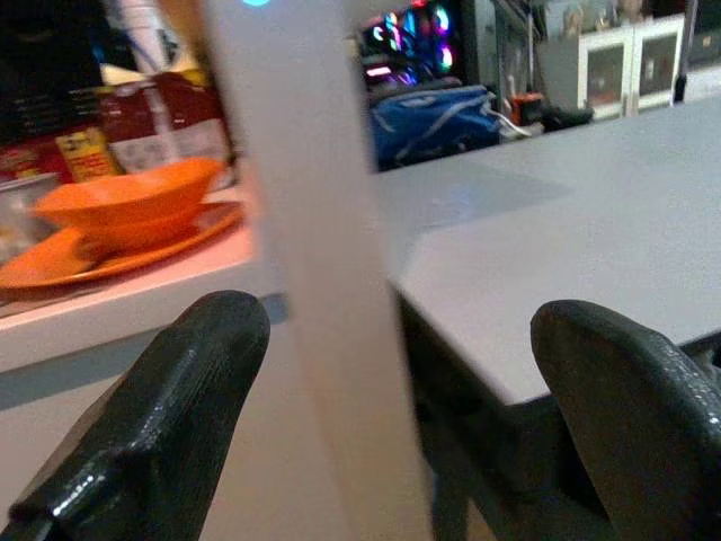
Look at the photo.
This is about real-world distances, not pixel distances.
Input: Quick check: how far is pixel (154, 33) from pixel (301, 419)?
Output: 28.6 inches
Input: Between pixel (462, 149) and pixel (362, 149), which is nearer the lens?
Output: pixel (362, 149)
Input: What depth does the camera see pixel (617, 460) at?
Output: 2.9 inches
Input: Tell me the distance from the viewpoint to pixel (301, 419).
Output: 16.4 inches
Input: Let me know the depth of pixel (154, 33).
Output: 31.0 inches
